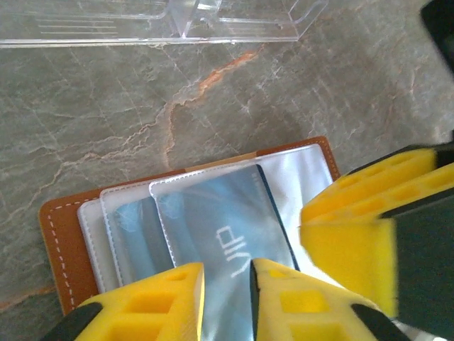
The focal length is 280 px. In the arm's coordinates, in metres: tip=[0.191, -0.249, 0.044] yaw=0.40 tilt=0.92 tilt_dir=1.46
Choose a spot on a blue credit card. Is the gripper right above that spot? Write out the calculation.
Blue credit card: at (212, 227)
Where the gripper would land: (199, 273)
Offset right in the picture ≈ 0.006 m
Offset up in the picture ≈ 0.018 m
Picture right, in the arm's axes = (cos(yaw), sin(yaw)) = (cos(0.40), sin(0.40)) = (0.921, 0.389)
Picture up, in the arm's axes = (-sin(yaw), cos(yaw)) = (-0.389, 0.921)
Move = offset right * picture right + offset up * picture up = 0.006 * (0.921, 0.389) + 0.018 * (-0.389, 0.921) = (-0.001, 0.019) m
New position = tip + move = (0.191, -0.249) + (-0.001, 0.019) = (0.190, -0.230) m
Distance to move = sqrt((-0.001)^2 + 0.019^2) = 0.019 m
Lined up (within 0.02 m)? 0.019 < 0.02, so yes
